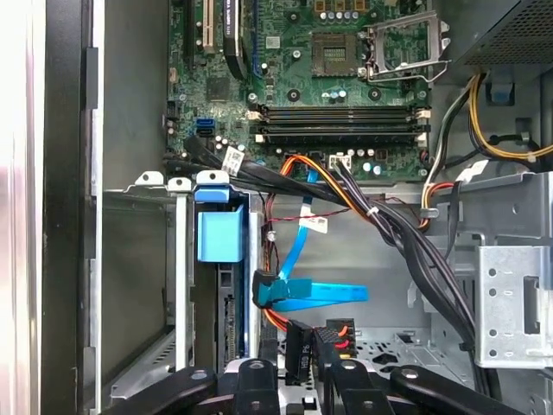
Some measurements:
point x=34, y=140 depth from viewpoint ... 35.3 cm
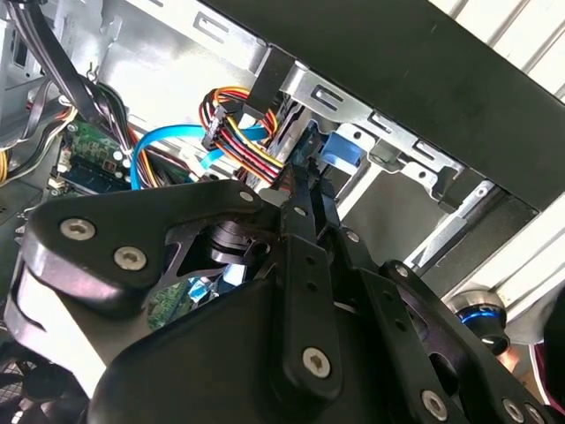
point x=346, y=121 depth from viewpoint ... 13.5 cm
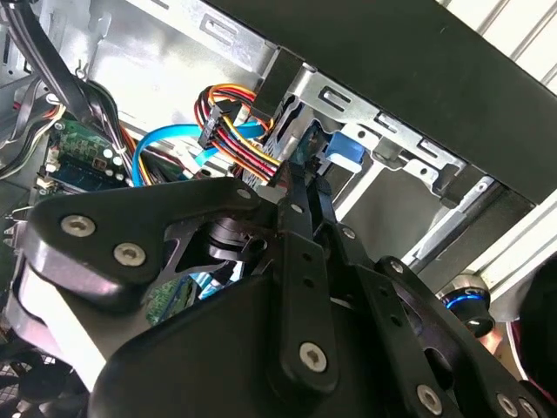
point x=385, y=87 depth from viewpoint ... 12.1 cm
